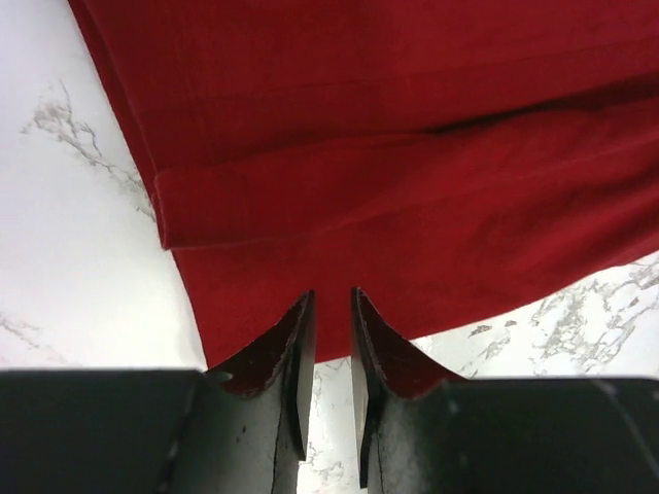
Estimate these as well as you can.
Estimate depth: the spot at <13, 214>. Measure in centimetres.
About 14.1 centimetres from the camera.

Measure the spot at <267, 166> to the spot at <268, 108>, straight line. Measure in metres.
I get 0.024 metres.

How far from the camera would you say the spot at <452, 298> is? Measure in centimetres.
I'd say 19.6 centimetres.

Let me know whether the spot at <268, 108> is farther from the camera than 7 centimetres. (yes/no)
Yes.

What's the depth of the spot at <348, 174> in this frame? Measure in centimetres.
Close to 13.7 centimetres.

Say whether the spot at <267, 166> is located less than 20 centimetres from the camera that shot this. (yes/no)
Yes.

